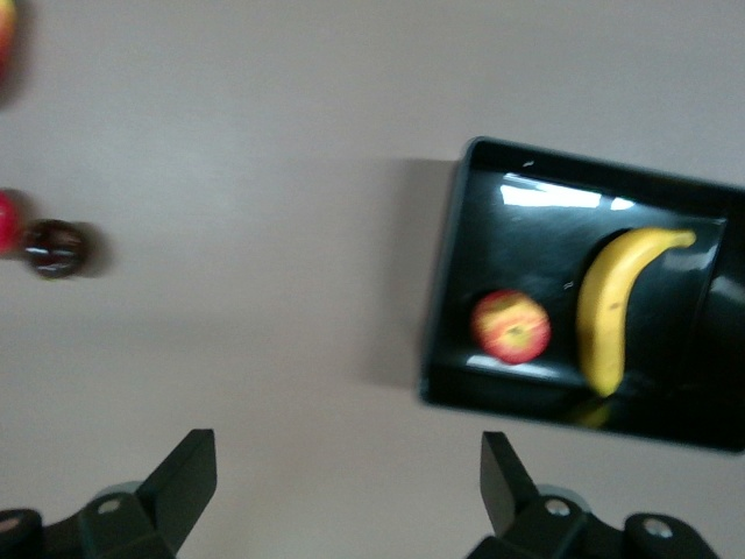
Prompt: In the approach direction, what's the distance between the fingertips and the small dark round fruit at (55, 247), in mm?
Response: 279 mm

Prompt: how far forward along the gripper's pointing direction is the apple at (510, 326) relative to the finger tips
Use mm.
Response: 271 mm

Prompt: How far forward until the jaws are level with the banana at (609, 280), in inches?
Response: 11.6 in

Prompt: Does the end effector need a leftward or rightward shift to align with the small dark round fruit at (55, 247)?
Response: left

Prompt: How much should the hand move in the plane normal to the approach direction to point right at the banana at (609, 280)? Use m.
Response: right by 0.245 m and up by 0.041 m

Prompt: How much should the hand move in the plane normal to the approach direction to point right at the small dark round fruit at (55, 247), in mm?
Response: left by 304 mm and up by 74 mm

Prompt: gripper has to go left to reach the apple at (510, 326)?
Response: no

